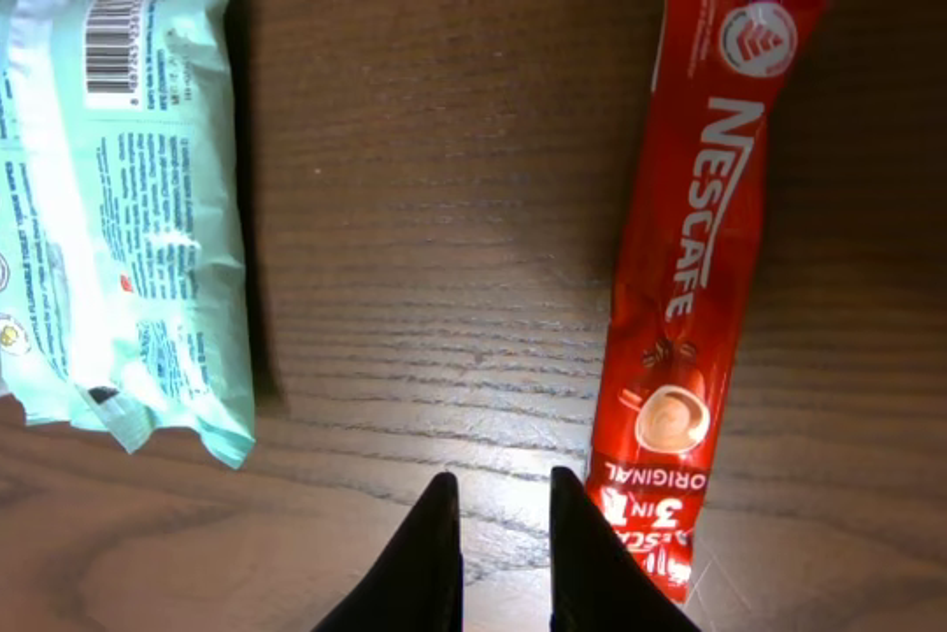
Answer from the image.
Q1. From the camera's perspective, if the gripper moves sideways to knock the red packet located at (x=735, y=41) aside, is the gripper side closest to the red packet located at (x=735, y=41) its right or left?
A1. Right.

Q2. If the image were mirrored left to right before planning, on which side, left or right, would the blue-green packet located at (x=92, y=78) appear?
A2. Right.

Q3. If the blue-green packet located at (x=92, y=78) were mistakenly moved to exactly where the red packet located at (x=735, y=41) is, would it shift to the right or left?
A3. Right.

